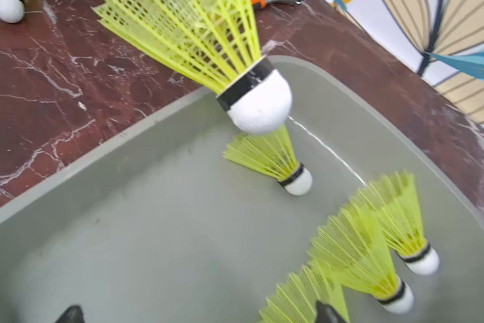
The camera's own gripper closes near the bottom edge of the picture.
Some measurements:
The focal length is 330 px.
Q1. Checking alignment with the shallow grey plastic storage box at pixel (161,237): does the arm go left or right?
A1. left

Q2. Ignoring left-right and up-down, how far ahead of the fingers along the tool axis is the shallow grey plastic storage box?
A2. approx. 14.2 cm

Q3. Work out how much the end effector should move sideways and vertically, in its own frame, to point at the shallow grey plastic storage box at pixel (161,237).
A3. left by 3.1 cm and down by 10.3 cm

